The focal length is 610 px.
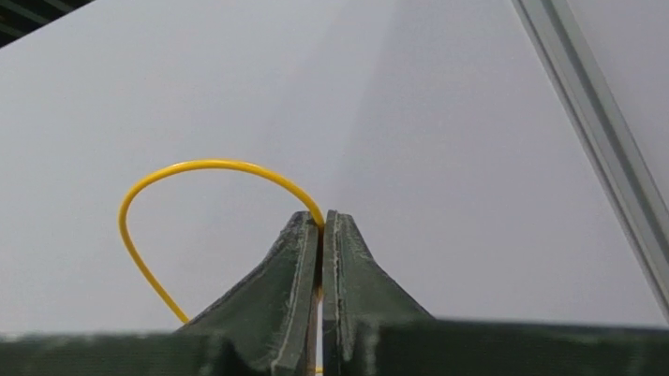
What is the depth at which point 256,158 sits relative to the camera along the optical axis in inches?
19.93

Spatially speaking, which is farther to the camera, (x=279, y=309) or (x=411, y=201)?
(x=411, y=201)

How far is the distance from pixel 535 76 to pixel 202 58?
0.907 ft

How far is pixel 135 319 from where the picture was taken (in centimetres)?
52.1

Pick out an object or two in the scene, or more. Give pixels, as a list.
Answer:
- yellow cable (193, 166)

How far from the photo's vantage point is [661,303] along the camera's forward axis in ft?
1.745

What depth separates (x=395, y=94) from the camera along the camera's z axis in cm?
50.2

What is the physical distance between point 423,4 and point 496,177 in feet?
0.514

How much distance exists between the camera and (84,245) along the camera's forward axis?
0.512 meters

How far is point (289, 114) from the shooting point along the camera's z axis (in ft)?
1.647

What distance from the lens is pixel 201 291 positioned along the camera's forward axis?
51.8 cm

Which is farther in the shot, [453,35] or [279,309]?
[453,35]

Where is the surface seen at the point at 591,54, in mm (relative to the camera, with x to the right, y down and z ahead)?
(211, -110, 496)

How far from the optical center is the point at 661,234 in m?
0.512

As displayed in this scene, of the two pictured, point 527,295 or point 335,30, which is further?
point 527,295

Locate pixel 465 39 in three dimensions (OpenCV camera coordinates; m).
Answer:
(0.108, -0.123, 0.497)

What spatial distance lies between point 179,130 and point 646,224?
1.310ft

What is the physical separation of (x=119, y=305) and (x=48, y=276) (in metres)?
0.066
